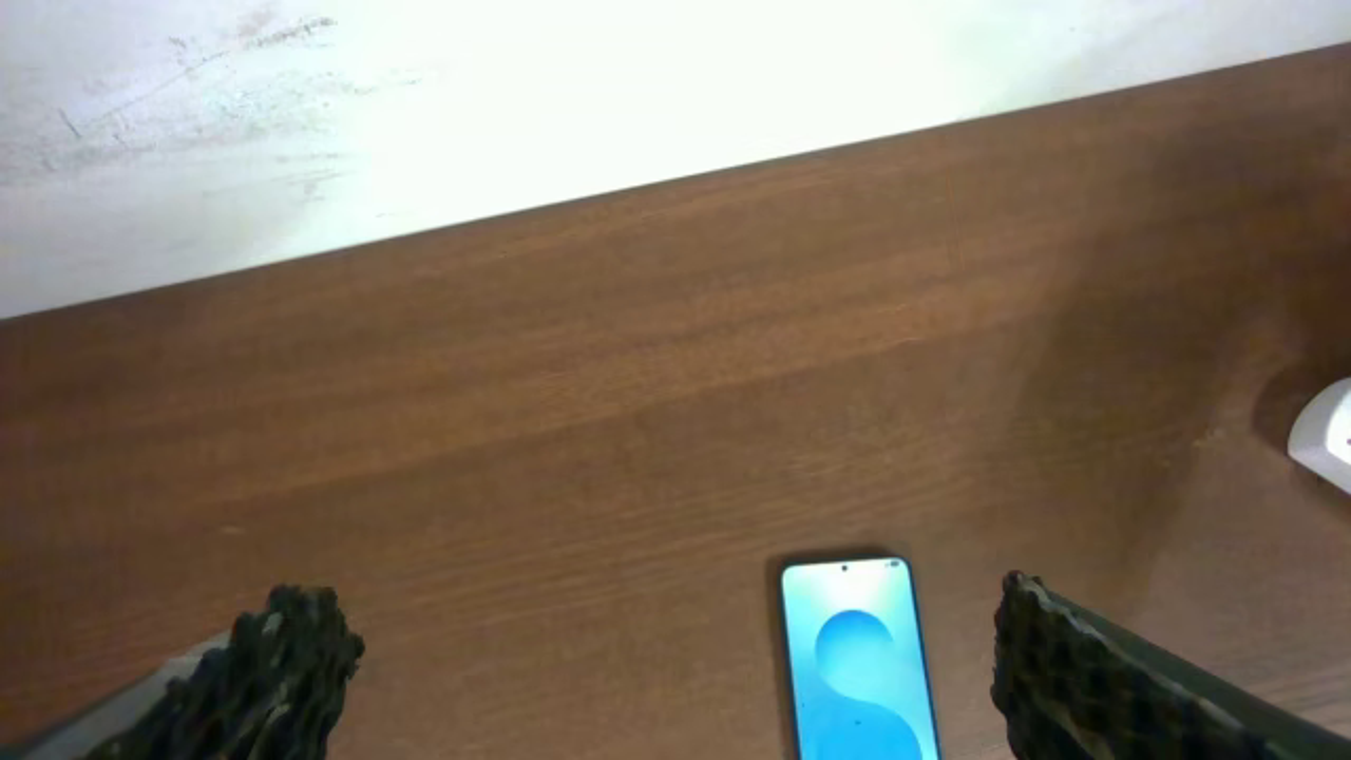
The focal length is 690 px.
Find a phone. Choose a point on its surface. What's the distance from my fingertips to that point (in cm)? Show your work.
Where the fingertips would meet: pixel (670, 623), depth ≈ 9.5 cm
Phone: pixel (851, 611), depth ≈ 37.9 cm
Ahead = object depth - fingertip depth = 37.9 - 9.5 = 28.4 cm
Right of the fingertips ≈ 9.8 cm
Down from the fingertips ≈ 9.4 cm
Straight-line distance = sqrt(ahead^2 + right^2 + down^2) = sqrt(28.4^2 + 9.8^2 + 9.4^2) = 31.5 cm
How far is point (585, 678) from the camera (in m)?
0.373
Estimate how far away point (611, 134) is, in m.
0.403
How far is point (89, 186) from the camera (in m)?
0.339
